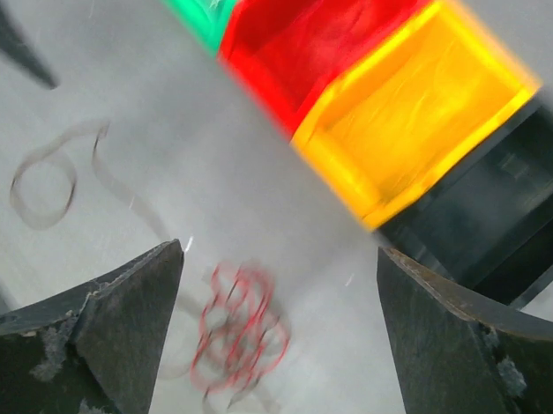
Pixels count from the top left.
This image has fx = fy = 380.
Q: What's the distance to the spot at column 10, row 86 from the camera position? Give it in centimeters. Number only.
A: 45.2
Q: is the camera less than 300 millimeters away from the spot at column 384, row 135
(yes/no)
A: no
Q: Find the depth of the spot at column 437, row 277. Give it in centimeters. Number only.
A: 10.5
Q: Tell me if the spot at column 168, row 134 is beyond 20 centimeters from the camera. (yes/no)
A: yes
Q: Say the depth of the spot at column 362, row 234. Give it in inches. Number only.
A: 15.3
